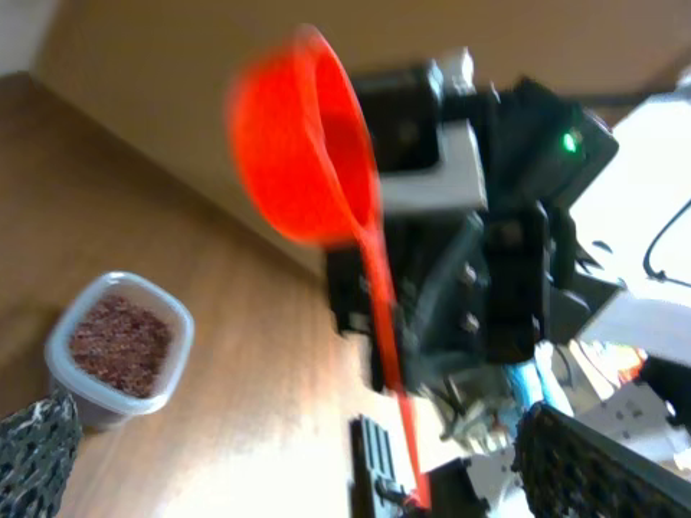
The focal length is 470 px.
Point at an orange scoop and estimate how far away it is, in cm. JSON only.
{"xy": [297, 124], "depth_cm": 12.4}
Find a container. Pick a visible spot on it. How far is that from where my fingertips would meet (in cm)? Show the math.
Where the fingertips would meet: at (301, 425), depth ≈ 9.5 cm
Container: at (108, 407), depth ≈ 39.8 cm
Forward = object depth − fingertip depth = 39.8 − 9.5 = 30.3 cm
Right of the fingertips ≈ -16.8 cm
Down from the fingertips ≈ 9.3 cm
Distance = √(forward² + right² + down²) = √(30.3² + (-16.8)² + 9.3²) = 35.9 cm
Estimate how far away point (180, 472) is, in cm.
47.0
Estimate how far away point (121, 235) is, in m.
0.667
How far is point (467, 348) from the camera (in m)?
0.192
